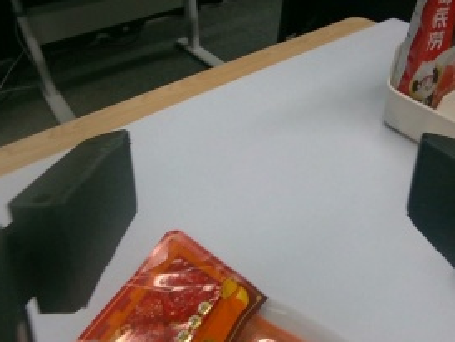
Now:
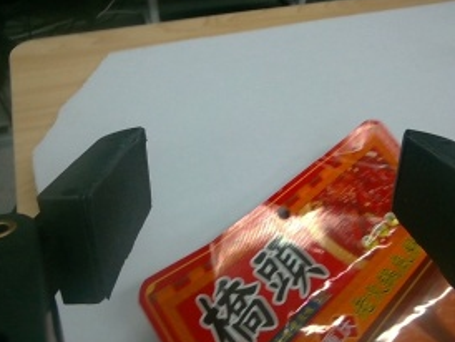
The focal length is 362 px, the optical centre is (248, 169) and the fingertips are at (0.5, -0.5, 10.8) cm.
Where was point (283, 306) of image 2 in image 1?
out of view
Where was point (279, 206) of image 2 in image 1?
[89, 341]
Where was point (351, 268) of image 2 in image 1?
out of view
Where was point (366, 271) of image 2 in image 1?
out of view
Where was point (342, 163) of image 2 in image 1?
[150, 278]
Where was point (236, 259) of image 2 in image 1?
out of view
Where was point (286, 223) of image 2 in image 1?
out of view
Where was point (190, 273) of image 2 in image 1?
out of view
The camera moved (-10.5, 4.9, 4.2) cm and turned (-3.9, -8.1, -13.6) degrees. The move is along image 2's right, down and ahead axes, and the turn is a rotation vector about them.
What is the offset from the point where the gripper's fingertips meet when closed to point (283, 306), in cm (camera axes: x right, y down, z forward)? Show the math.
In image 1: out of view, so can't triangulate
Depth ~ 16.7 cm
Right of the camera = (x - centre x) * depth / focal length = (283 - 248) * 16.7 / 362 = 1.6 cm
Down from the camera = (y - centre y) * depth / focal length = (306 - 169) * 16.7 / 362 = 6.3 cm
Offset = (right, down, depth) - fingertips = (1.6, 6.3, 16.7) - (0.5, -0.5, 10.8) = (1.1, 6.8, 5.9) cm
Between the fingers? no
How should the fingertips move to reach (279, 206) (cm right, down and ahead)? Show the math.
In image 1: (89, 341)
Lens distortion: small
Corrected for the turn = (89, 341) rotated by (3.9, 8.1, 13.6) degrees = (120, 271)
Shift in x = 120 - 279 = -159 px
Pixels from centre = 120 - 248 = -128 px
Depth = (focal length * move right - pixels from centre * move ahead) / shift = (362 * (-10.5) - (-128) * 4.2) / (-159) = (-3801 - (-537.6)) / (-159) = -3263.4 / (-159) = 20.5 cm
Right of the camera = (x - centre x) * depth / focal length = (279 - 248) * 20.5 / 362 = 1.8 cm
Down from the camera = (y - centre y) * depth / focal length = (206 - 169) * 20.5 / 362 = 2.1 cm
Offset = (right, down, depth) - fingertips = (1.8, 2.1, 20.5) - (0.5, -0.5, 10.8) = (1.3, 2.6, 9.7) cm
Between the fingers? no
